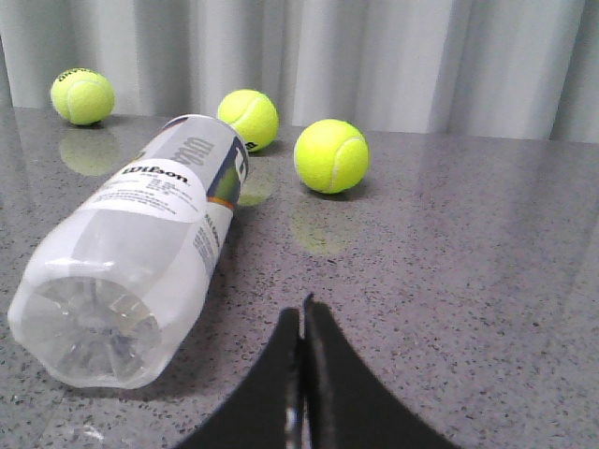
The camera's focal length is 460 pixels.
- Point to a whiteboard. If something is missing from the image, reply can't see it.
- can't see it
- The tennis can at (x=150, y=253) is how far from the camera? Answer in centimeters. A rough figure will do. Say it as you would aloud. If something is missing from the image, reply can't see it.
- nineteen centimetres
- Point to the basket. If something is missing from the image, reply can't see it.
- can't see it
